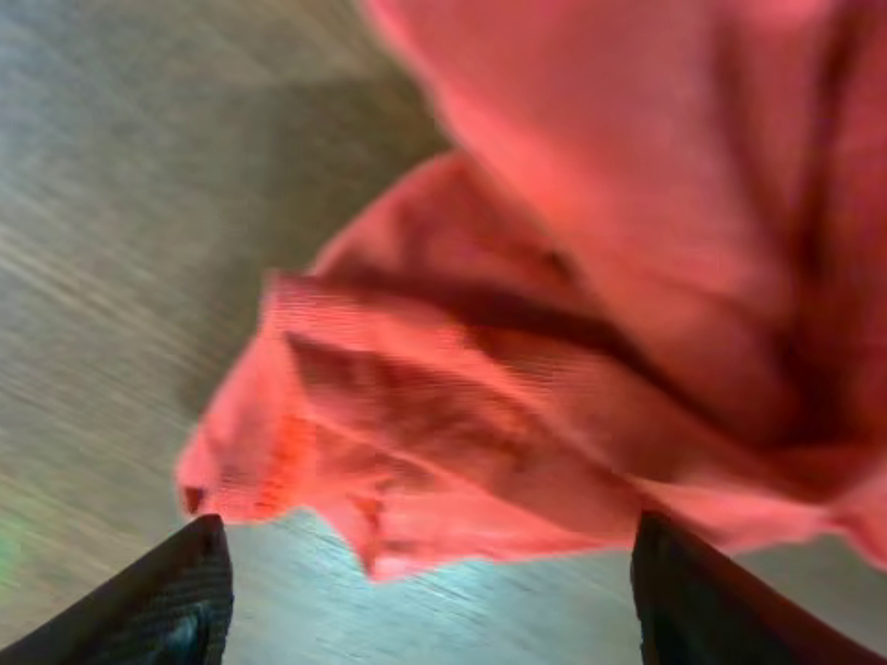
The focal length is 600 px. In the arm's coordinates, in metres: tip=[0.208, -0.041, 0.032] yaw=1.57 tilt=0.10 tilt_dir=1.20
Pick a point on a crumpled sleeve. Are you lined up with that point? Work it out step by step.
Crumpled sleeve: pixel (400, 425)
Spot straight below the gripper: (412, 386)
Error right in the picture ≈ -0.004 m
Error up in the picture ≈ 0.016 m (as if seen from straight overhead; perspective puts the point's pixel below the landing spot)
Picture right, in the arm's axes = (cos(yaw), sin(yaw)) = (cos(1.57), sin(1.57)) = (0.001, 1.000)
Picture up, in the arm's axes = (-sin(yaw), cos(yaw)) = (-1.000, 0.001)
Move = error right * picture right + error up * picture up = -0.004 * (0.001, 1.000) + 0.016 * (-1.000, 0.001) = (-0.016, -0.004) m
New position = tip + move = (0.208, -0.041) + (-0.016, -0.004) = (0.192, -0.045) m
Distance to move = sqrt((-0.016)^2 + (-0.004)^2) = 0.016 m
Lined up (within 0.02 m)? 0.016 < 0.02, so yes
